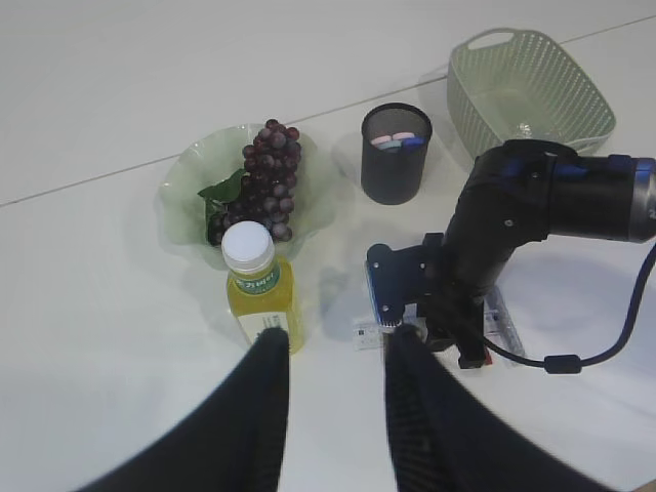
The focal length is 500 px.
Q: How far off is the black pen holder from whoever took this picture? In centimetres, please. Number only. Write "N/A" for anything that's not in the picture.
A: 56.9
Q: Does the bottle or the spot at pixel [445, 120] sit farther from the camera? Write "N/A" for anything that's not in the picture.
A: spot at pixel [445, 120]
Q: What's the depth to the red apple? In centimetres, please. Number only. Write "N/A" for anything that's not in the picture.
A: N/A
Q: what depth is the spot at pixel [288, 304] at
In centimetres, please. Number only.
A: 45.4
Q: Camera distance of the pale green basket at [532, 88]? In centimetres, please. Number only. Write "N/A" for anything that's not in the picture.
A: 73.6
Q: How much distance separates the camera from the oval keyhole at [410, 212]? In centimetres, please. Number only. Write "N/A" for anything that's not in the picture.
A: N/A
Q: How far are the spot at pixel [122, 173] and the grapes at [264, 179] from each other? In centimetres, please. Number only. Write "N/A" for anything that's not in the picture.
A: 23.8
